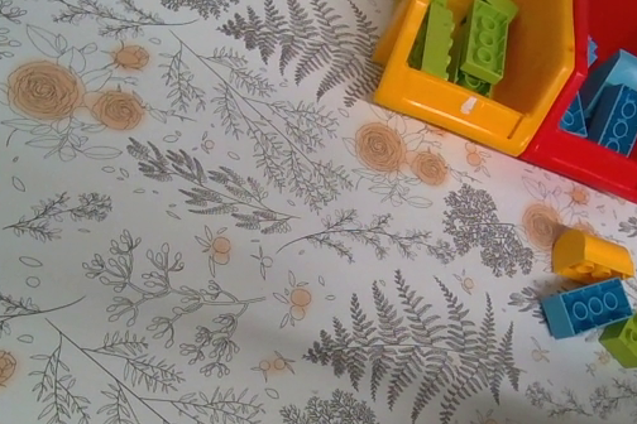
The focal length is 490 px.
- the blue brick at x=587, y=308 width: 3.0 cm
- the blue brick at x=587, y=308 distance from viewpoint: 35.5 cm
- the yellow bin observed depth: 34.8 cm
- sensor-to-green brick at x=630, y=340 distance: 36.1 cm
